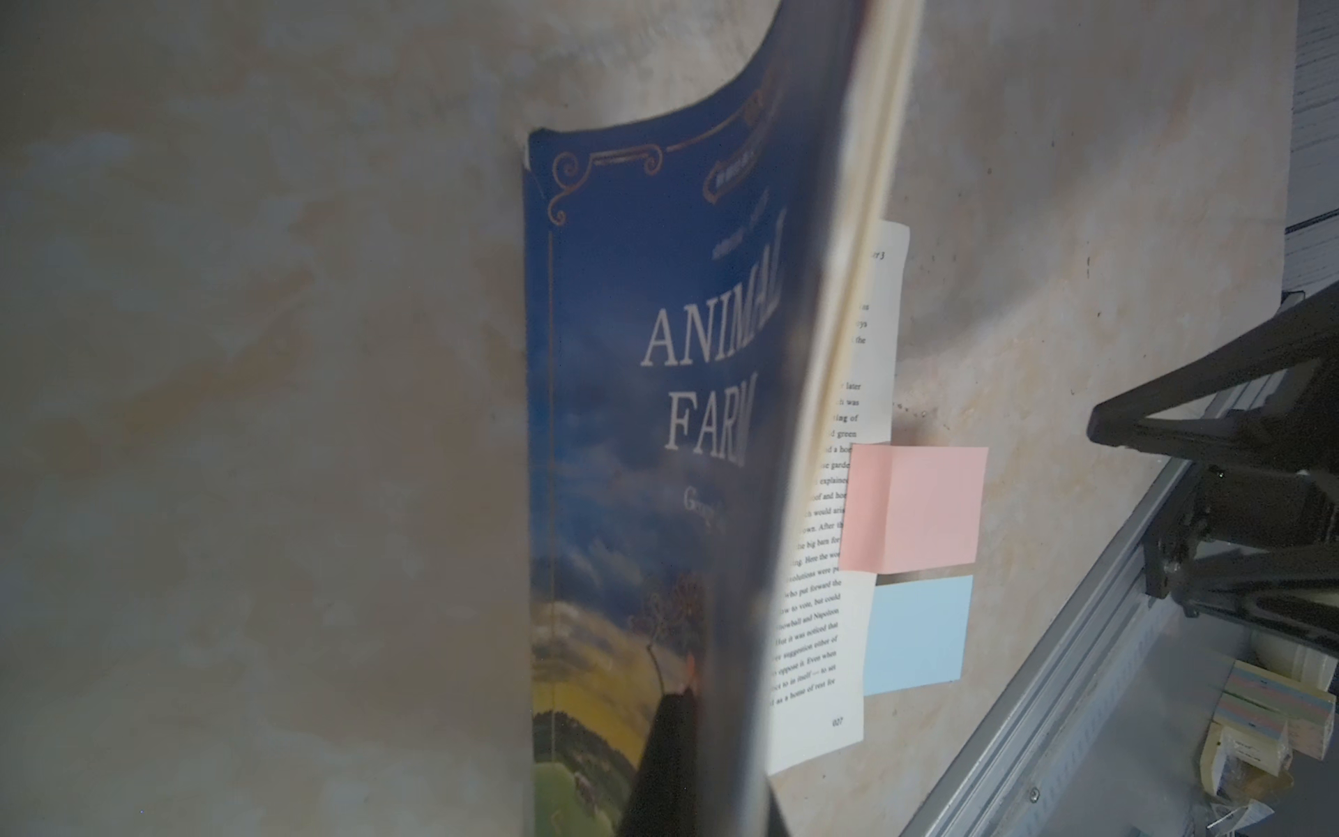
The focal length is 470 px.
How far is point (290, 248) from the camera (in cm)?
10.5
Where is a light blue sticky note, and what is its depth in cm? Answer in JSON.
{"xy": [918, 620], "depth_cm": 22.8}
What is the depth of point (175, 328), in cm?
9.8
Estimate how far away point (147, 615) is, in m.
0.10
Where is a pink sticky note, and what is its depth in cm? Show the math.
Position in the image: (913, 489)
Edge pixels: (906, 571), (919, 446)
Apparent size = √((919 - 906)² + (571 - 446)²) = 126 px
Real size ≈ 5.1 cm
Distance = focal length × real size / apparent size = 470 × 5.1 / 126 = 19.0 cm
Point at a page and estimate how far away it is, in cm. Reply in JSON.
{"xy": [816, 725], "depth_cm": 20.9}
